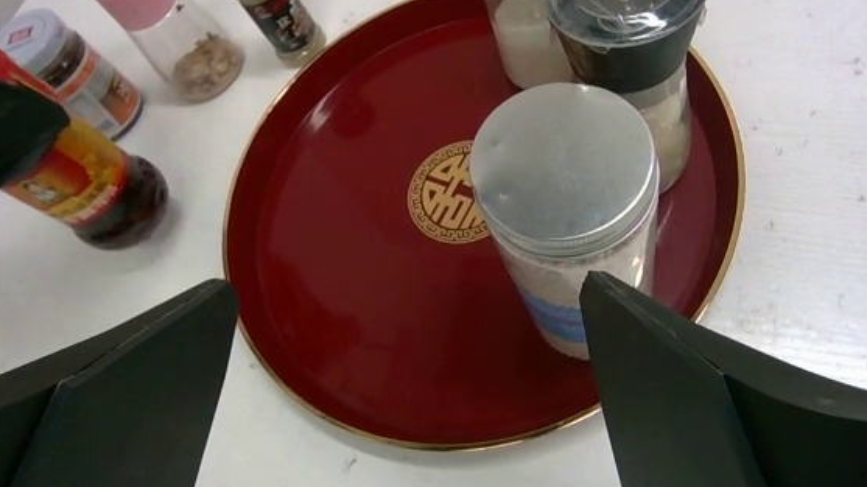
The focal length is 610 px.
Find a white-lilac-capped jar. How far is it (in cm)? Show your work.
Position in the image: (565, 173)
Edge pixels: (500, 249), (657, 178)
Size in pixels = √((657 − 500)² + (249 − 178)²) = 172 px
True size ≈ 5.3 cm
Depth = focal length × true size ÷ size in pixels = 610 × 5.3 ÷ 172 = 18.8 cm
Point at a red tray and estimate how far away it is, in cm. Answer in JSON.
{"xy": [385, 315], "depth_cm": 34.8}
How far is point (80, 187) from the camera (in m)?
0.352
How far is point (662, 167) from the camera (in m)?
0.307
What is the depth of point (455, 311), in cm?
33.6
